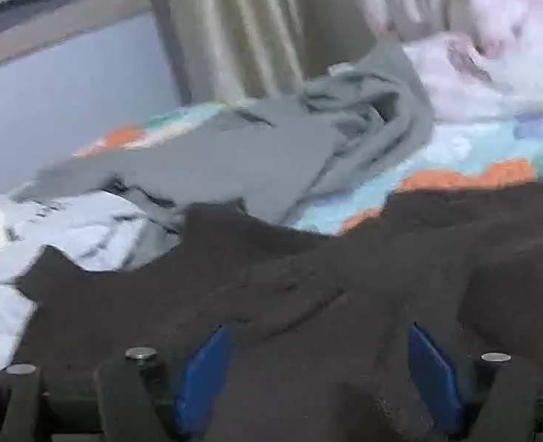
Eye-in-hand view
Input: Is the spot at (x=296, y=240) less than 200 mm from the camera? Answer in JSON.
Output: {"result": false}
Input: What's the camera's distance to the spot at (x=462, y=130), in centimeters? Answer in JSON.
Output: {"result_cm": 50.7}
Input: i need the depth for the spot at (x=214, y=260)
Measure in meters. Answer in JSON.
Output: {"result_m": 0.354}
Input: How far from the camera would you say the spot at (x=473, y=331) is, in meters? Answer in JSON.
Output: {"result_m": 0.245}
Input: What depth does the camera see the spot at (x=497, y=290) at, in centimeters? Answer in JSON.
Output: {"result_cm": 25.8}
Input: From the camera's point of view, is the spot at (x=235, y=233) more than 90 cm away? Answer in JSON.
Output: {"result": false}
